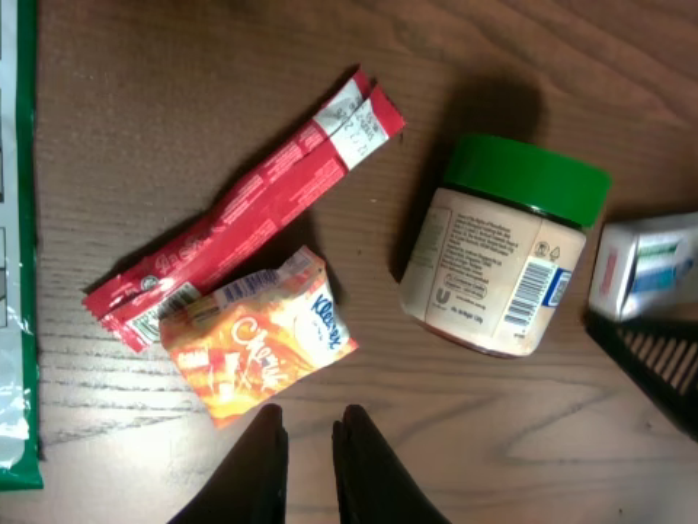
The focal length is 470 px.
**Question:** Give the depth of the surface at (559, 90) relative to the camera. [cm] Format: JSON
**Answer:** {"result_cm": 25.6}

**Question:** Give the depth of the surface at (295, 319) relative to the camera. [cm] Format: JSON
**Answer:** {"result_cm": 18.7}

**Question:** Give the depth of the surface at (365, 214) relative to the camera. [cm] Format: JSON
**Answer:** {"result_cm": 23.1}

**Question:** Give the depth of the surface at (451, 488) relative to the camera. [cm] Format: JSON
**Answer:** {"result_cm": 32.2}

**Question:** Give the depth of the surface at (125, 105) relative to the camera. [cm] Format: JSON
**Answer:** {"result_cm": 17.3}

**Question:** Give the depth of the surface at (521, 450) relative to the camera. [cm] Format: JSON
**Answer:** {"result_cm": 33.9}

